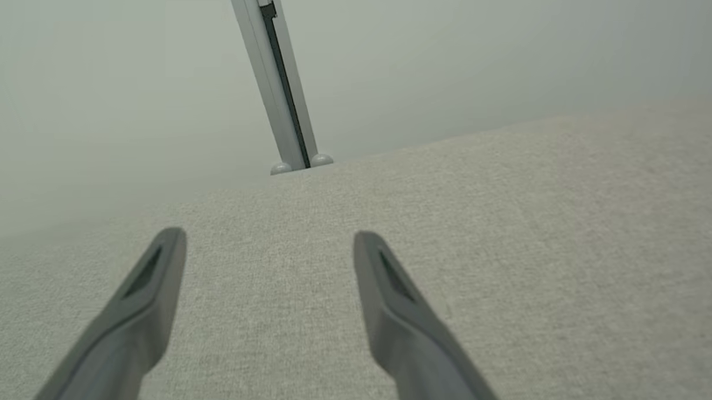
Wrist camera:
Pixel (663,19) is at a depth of 0.633 meters.
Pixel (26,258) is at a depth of 0.365 meters.
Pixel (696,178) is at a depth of 0.296 meters.
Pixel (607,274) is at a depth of 0.237 meters.
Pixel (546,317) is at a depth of 0.218 meters.
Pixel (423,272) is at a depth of 0.255 meters.
